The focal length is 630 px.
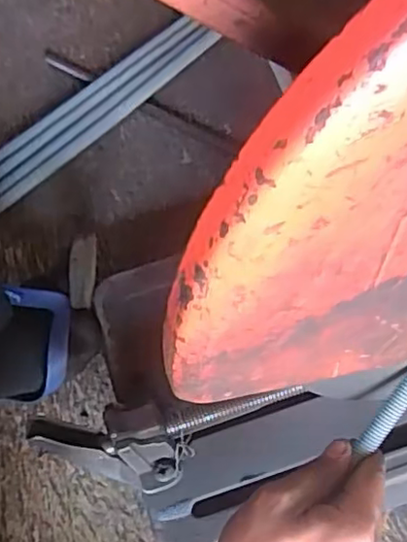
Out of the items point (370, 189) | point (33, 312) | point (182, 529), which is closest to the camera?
point (370, 189)

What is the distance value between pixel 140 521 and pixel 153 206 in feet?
1.047

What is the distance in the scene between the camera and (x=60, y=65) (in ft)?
2.583

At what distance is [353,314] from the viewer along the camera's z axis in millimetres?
208

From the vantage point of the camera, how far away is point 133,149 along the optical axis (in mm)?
719

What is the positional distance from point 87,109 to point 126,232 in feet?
0.477

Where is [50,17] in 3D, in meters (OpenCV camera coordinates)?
(-0.168, -0.278, 0.822)

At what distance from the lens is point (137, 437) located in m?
0.427

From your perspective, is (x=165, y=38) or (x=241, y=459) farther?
(x=165, y=38)

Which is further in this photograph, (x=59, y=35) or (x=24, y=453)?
(x=59, y=35)

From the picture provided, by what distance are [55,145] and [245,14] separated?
1.753 feet

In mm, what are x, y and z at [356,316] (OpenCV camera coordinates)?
(52, 15, 209)

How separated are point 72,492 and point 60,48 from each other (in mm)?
507

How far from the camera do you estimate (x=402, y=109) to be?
0.479 ft

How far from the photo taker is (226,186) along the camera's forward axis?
0.567 feet

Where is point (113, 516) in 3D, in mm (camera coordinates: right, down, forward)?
(-79, 209, 521)

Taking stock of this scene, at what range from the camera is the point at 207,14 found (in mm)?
204

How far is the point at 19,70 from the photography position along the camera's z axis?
79.8 cm

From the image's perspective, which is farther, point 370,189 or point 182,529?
point 182,529

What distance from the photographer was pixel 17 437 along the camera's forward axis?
22.54 inches

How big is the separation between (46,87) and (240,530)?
24.00 inches

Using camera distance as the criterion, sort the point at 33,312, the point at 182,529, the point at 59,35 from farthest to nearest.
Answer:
the point at 59,35 > the point at 33,312 > the point at 182,529

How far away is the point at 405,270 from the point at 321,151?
5.9 cm
